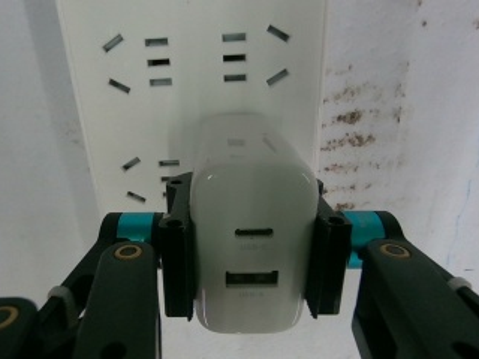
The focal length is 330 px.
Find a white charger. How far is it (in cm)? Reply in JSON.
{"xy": [253, 187], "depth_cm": 7.3}
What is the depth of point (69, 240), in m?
0.169
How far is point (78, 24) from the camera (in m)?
0.104
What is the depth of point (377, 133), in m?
0.145
